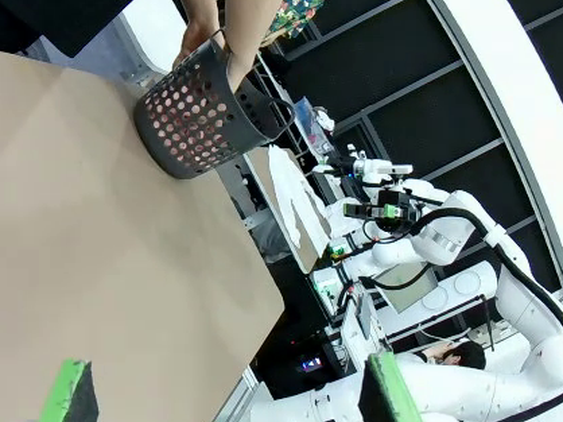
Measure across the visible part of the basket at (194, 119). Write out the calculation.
Real size ≈ 19.7 cm
Edge pixels: (171, 71), (240, 154)
Size in the image = √((240 - 171)² + (154 - 71)²) = 108 px
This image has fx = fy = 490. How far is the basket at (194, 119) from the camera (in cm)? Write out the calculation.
Depth = focal length × real size / size in the image = 490 × 19.7 / 108 = 89.4 cm
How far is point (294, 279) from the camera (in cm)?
205.8
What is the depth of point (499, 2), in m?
3.755
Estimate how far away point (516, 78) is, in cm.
388.6
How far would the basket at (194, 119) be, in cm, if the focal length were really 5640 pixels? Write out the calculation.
Depth = focal length × real size / size in the image = 5640 × 19.7 / 108 = 1028.8 cm
